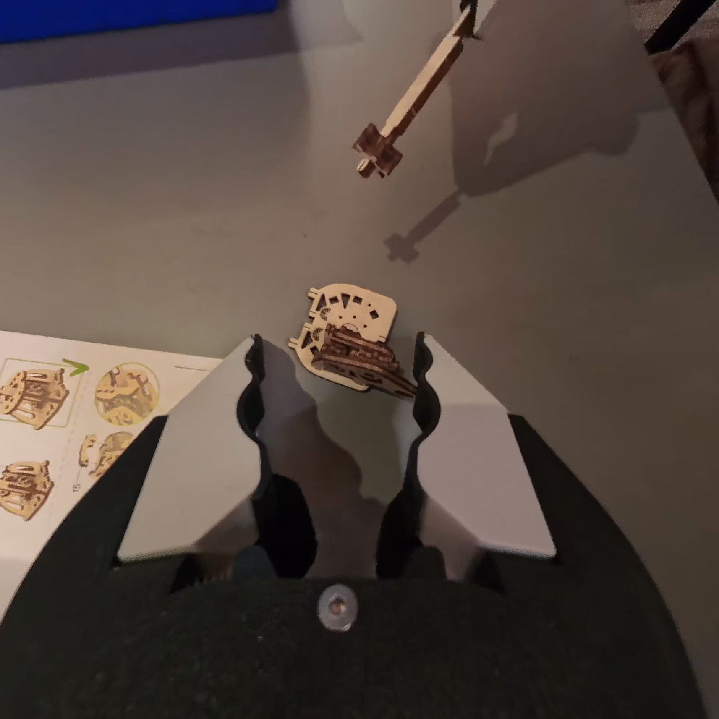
Compute the depth of the surface at x=163, y=103 in camera coordinates.
A) 9.2 centimeters B) 5.0 centimeters C) 16.9 centimeters
C
What's the distance between the surface at x=488, y=212 and the surface at x=154, y=272?
A) 8.1 centimeters B) 16.4 centimeters C) 23.4 centimeters D) 11.5 centimeters
B
closest to cam between the surface at x=605, y=147 and the surface at x=222, y=562?
A) the surface at x=222, y=562 B) the surface at x=605, y=147
A
Tell me which of the surface at x=508, y=83 and the surface at x=154, y=272 sits nearer to the lens.
A) the surface at x=508, y=83 B) the surface at x=154, y=272
B
What depth would a depth sensor at the camera report for the surface at x=488, y=212?
A) 17.7 centimeters B) 25.2 centimeters
A
What is the depth value of the surface at x=597, y=542?
A) 6.3 centimeters B) 3.1 centimeters C) 1.5 centimeters D) 12.9 centimeters
A
